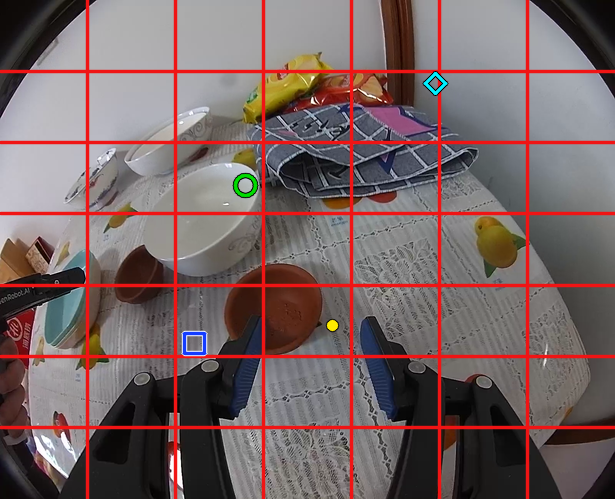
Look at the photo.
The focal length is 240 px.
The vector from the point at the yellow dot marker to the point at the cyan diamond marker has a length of 528 mm.
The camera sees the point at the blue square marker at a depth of 180 mm.
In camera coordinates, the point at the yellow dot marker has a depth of 176 mm.
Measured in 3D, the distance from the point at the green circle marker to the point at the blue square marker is 152 mm.
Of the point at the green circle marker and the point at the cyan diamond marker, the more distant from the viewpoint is the point at the cyan diamond marker.
